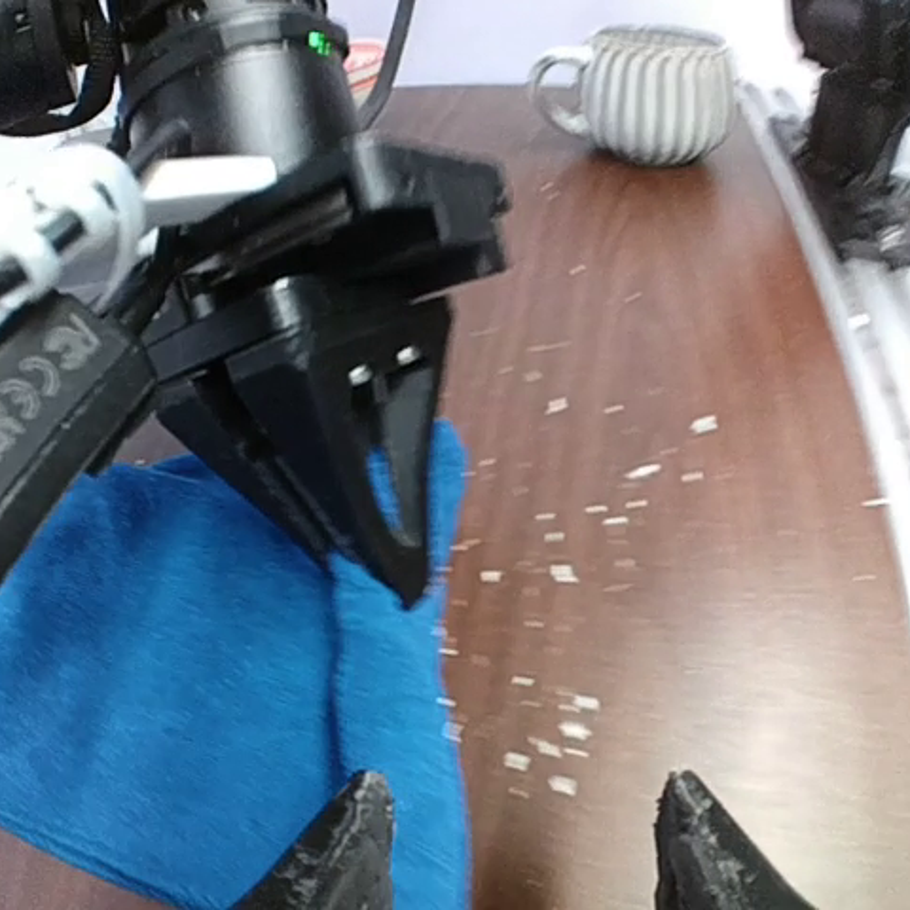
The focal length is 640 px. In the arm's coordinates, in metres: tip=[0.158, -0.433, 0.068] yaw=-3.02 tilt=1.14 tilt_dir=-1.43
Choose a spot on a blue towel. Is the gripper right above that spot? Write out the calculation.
Blue towel: at (167, 691)
Spot straight below the gripper: (533, 848)
Error right in the picture ≈ -0.102 m
Error up in the picture ≈ 0.034 m
Picture right, in the arm's axes = (cos(yaw), sin(yaw)) = (cos(-3.02), sin(-3.02)) = (-0.993, -0.121)
Picture up, in the arm's axes = (-sin(yaw), cos(yaw)) = (0.121, -0.993)
Move = error right · picture right + error up · picture up = -0.102 · (-0.993, -0.121) + 0.034 · (0.121, -0.993) = (0.105, -0.021) m
Target = tip + move = (0.158, -0.433) + (0.105, -0.021) = (0.263, -0.454) m
Length of the move = √(0.105² + (-0.021)²) = 0.107 m
Lined up (within 0.02 m)? 0.107 ≥ 0.02, so no
